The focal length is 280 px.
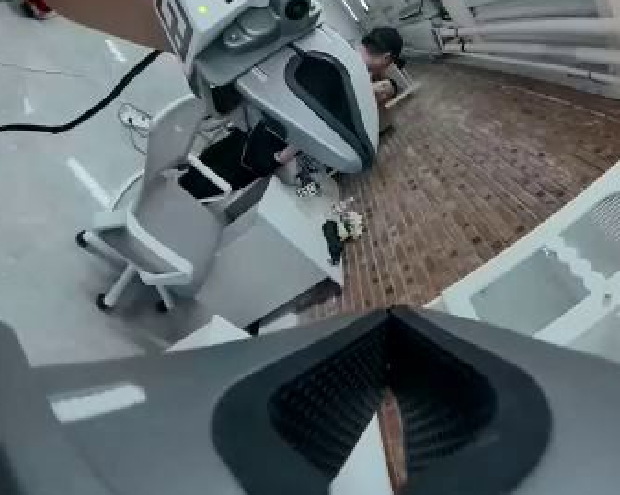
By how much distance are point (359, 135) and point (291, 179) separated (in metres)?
1.696

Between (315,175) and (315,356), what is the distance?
203.7cm

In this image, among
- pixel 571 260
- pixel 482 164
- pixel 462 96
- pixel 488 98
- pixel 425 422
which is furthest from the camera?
pixel 462 96

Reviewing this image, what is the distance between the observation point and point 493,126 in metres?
1.433

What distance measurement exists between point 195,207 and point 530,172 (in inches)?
68.02

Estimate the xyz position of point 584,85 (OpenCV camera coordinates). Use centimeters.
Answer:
(156.5, -88.6, 90.8)

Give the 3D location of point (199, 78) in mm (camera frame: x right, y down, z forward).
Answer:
(-85, -112, 177)

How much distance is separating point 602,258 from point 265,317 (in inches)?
74.31

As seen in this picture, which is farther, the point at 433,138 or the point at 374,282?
the point at 433,138

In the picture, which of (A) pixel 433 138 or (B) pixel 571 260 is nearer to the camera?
(B) pixel 571 260

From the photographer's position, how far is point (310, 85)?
0.185 meters

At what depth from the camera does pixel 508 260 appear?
0.648m

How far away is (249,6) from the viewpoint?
0.451ft

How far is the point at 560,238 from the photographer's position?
540mm

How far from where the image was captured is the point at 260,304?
183.6cm

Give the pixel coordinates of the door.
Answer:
[611, 234]

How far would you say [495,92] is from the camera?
5.272 ft

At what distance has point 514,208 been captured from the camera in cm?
104.5
